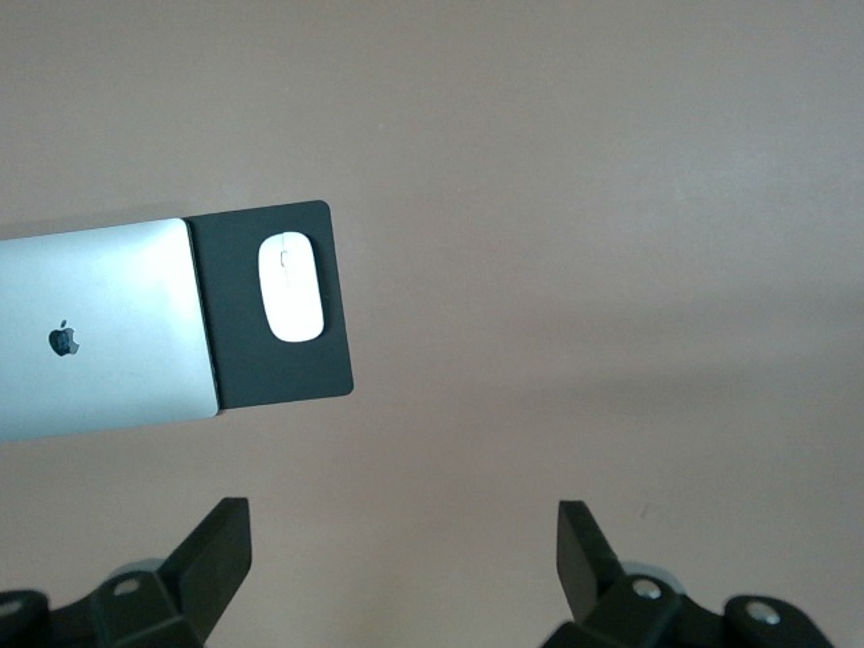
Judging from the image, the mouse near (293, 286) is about 11.3 cm long.
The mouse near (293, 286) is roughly 6.1 cm across.
